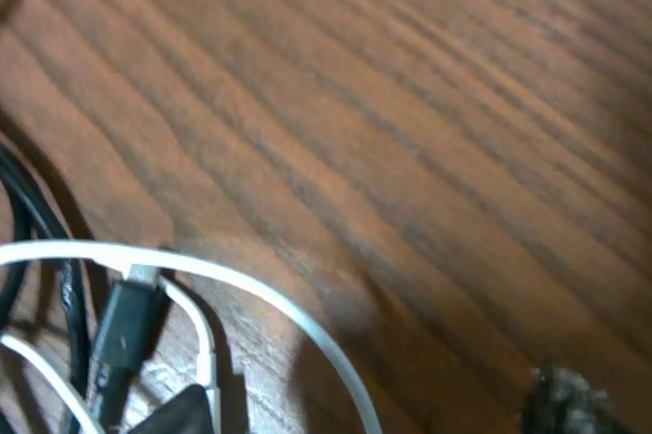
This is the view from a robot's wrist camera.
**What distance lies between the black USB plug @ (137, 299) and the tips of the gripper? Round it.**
About 6cm

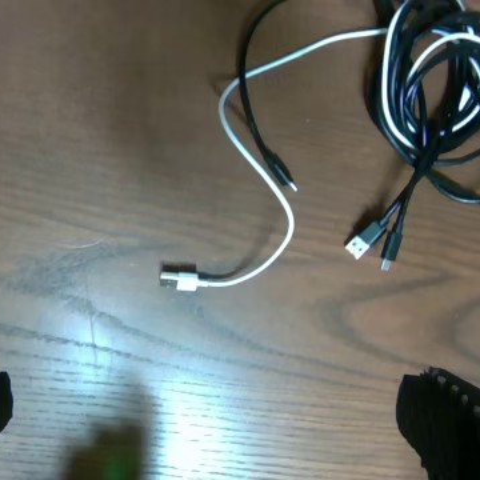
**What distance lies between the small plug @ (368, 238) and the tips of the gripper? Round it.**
About 25cm

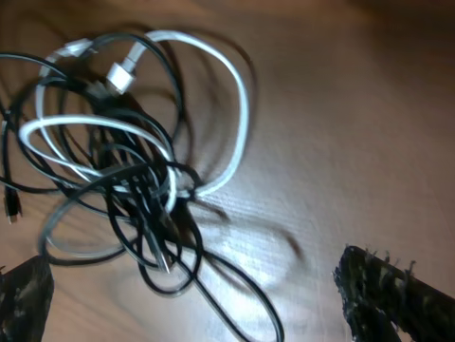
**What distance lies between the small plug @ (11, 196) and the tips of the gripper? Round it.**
About 25cm

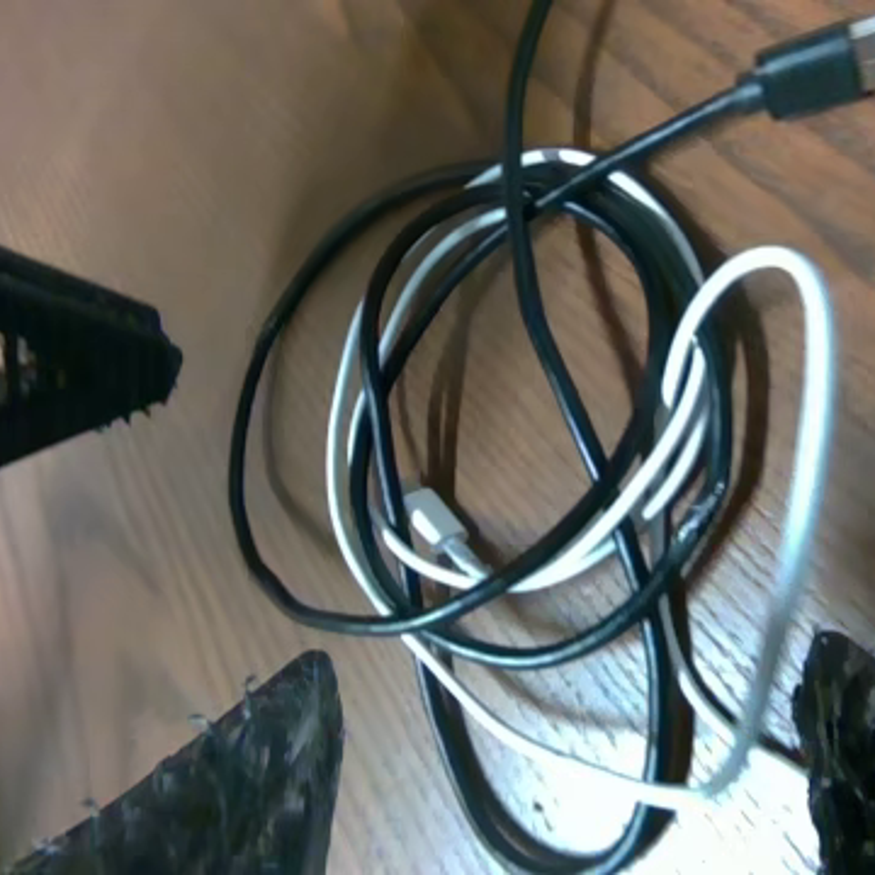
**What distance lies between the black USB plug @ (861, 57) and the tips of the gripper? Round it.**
About 13cm

